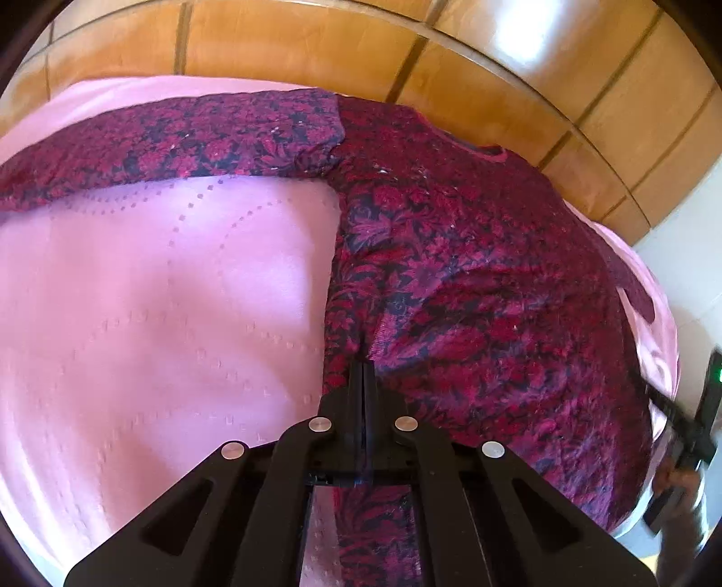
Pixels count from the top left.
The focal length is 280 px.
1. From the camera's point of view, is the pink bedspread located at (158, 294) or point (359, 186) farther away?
That would be point (359, 186).
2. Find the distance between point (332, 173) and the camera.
203 millimetres from the camera.
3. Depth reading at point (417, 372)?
Estimated at 135 millimetres.
